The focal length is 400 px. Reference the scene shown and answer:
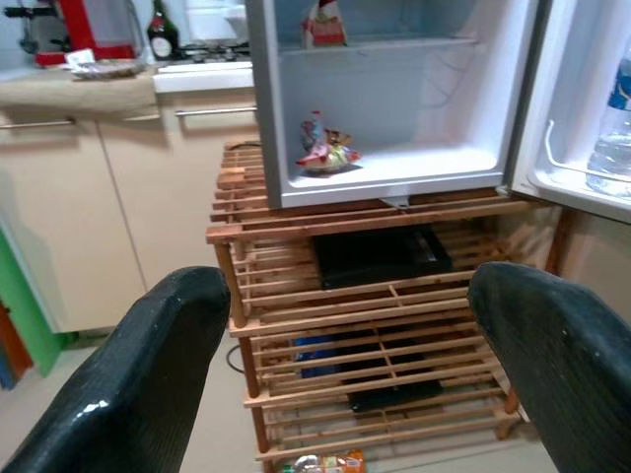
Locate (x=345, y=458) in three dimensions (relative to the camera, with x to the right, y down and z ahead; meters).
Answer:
(0.061, 0.490, 0.878)

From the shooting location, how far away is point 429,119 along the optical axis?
80.5cm

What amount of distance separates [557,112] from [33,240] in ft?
3.950

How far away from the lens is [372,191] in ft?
2.107

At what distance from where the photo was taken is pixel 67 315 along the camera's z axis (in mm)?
1185

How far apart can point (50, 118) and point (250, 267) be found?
58.3 cm

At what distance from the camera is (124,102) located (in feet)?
2.972

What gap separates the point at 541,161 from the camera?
0.528 metres

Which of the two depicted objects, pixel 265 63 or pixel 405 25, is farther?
pixel 405 25

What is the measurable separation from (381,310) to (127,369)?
66.8 centimetres

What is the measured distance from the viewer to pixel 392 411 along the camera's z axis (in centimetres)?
96.0

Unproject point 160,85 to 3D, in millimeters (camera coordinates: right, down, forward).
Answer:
(-360, -343, 913)

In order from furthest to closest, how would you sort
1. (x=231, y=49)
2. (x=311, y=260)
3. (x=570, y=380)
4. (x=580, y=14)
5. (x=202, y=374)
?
1. (x=231, y=49)
2. (x=311, y=260)
3. (x=580, y=14)
4. (x=202, y=374)
5. (x=570, y=380)

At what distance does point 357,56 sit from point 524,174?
1.091 feet

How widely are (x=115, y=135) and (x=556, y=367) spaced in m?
1.069

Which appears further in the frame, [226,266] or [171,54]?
[171,54]

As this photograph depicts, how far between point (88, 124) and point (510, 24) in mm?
898

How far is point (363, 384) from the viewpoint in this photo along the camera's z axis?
80.5 cm

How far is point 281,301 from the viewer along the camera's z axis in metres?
0.754

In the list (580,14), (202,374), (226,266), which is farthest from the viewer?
(226,266)

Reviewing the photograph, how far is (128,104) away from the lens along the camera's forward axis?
2.985 feet

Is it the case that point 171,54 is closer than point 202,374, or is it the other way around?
point 202,374

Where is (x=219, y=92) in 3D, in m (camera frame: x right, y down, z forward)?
(-0.233, -0.339, 0.947)
